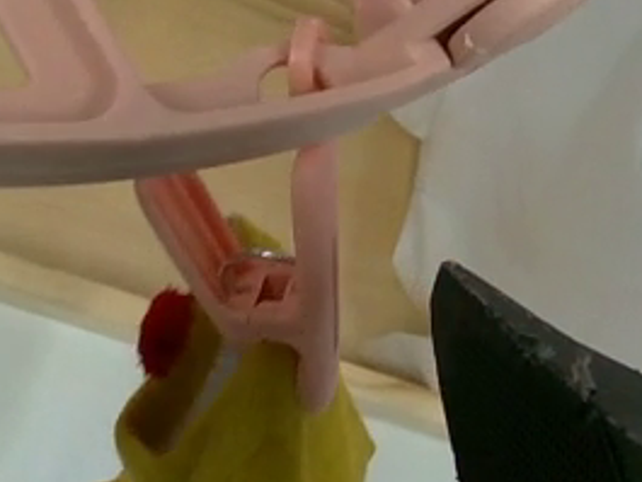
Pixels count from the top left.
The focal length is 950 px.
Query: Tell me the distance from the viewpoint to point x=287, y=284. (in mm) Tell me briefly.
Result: Close to 152 mm.
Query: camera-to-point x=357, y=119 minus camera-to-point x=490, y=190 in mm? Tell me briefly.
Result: Approximately -395 mm.
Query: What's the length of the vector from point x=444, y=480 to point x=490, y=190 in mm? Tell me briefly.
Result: 176 mm
